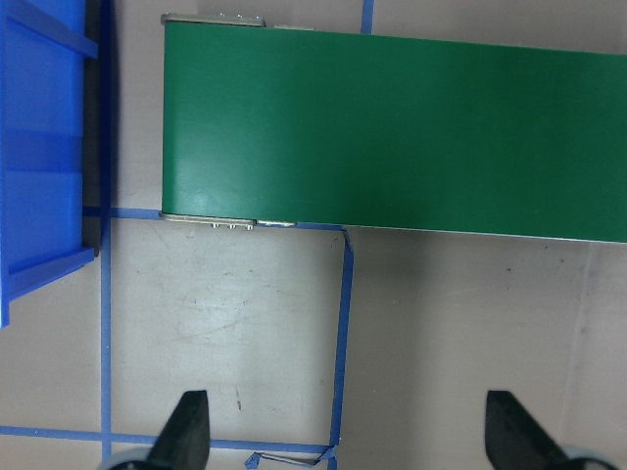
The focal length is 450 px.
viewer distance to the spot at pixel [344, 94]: 36.2 cm
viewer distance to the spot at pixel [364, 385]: 47.1 cm
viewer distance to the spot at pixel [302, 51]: 35.6 cm
